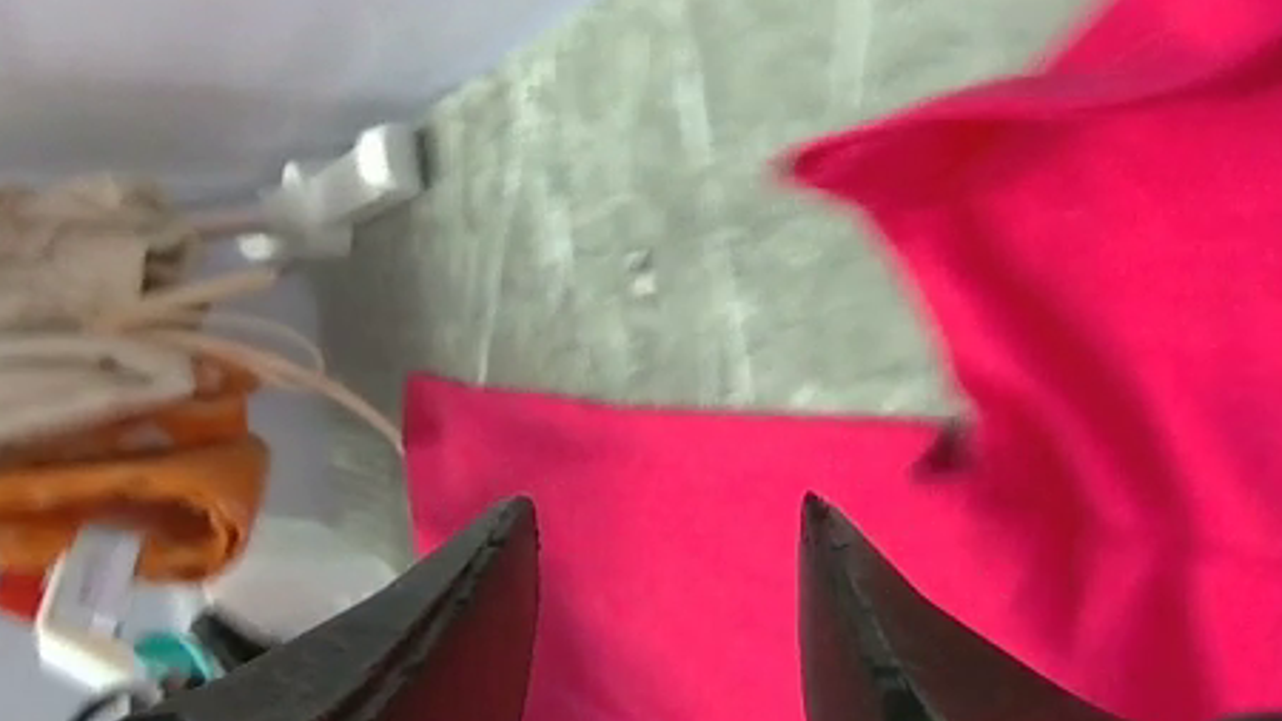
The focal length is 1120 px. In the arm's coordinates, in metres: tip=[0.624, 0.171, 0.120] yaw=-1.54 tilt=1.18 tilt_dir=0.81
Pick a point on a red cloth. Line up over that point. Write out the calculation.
Red cloth: at (1252, 337)
Going straight down, the gripper lands at: (1124, 455)
Error right in the picture: about 0.022 m
Error up in the picture: about 0.022 m
Picture right, in the arm's axes = (cos(yaw), sin(yaw)) = (cos(-1.54), sin(-1.54)) = (0.031, -1.000)
Picture up, in the arm's axes = (-sin(yaw), cos(yaw)) = (1.000, 0.031)
Move = error right * picture right + error up * picture up = 0.022 * (0.031, -1.000) + 0.022 * (1.000, 0.031) = (0.023, -0.021) m
Goal = tip + move = (0.624, 0.171) + (0.023, -0.021) = (0.647, 0.150) m
Length of the move = sqrt(0.023^2 + (-0.021)^2) = 0.031 m
Already lined up (within 0.02 m)? 0.031 >= 0.02, so no
